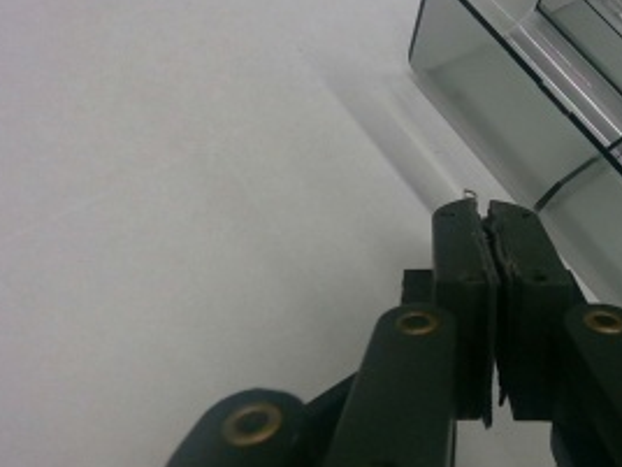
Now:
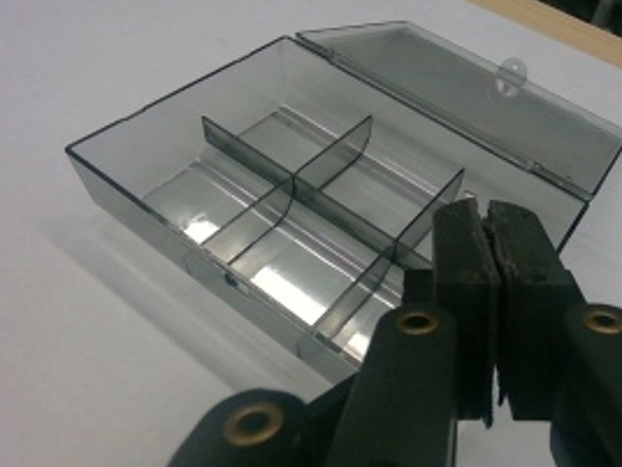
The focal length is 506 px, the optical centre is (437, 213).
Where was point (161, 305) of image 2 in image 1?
hidden
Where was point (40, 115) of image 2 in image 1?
out of view
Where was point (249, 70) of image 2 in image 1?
out of view
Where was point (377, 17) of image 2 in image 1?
out of view
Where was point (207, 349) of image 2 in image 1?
hidden
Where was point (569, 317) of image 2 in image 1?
on the gripper
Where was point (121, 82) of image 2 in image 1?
out of view
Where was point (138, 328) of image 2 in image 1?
hidden
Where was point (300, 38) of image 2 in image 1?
out of view
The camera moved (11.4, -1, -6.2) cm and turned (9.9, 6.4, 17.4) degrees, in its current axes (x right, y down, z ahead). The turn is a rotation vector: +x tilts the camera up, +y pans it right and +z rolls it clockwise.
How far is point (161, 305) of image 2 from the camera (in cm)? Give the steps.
Same point in image 1: hidden, so can't triangulate
Estimated depth ≈ 20.9 cm
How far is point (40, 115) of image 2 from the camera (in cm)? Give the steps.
Same point in image 1: out of view, so can't triangulate
Estimated depth ≈ 26.5 cm
